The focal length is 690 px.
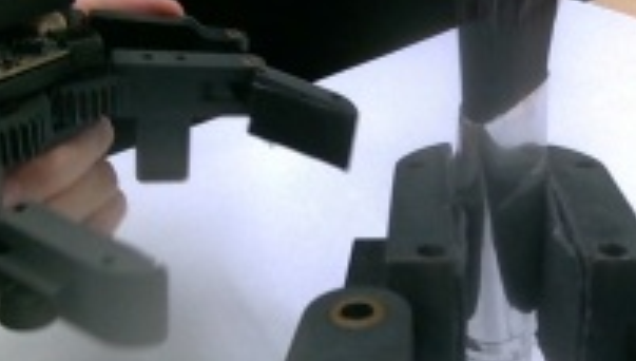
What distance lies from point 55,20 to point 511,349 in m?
0.186

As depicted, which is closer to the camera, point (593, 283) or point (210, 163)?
point (593, 283)

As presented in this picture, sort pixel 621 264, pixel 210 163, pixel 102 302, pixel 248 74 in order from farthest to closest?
1. pixel 210 163
2. pixel 248 74
3. pixel 102 302
4. pixel 621 264

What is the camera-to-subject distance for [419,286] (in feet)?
0.235

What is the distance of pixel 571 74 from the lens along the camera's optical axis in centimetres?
45.2

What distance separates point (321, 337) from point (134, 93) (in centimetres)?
18.1

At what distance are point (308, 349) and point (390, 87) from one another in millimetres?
455

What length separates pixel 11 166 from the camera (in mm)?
198

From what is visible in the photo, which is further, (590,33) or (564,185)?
(590,33)

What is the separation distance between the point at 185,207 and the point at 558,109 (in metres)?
0.239

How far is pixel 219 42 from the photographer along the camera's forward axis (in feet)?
0.821

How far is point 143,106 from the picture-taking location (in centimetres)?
23.4

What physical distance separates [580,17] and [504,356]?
0.500 metres

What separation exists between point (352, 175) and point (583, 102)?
154 mm

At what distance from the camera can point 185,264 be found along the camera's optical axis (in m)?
0.386

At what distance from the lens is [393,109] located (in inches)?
18.64

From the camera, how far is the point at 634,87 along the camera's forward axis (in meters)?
0.418

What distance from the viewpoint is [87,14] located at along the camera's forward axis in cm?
24.3

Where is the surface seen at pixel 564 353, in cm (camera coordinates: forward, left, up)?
(7.7, -2.9, -2.0)

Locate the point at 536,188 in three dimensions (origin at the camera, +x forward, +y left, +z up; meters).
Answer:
(0.082, -0.027, -0.001)

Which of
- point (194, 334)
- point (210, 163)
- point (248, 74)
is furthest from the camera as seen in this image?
point (210, 163)

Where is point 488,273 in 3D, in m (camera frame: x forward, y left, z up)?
(0.086, -0.022, -0.012)

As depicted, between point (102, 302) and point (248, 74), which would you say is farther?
point (248, 74)
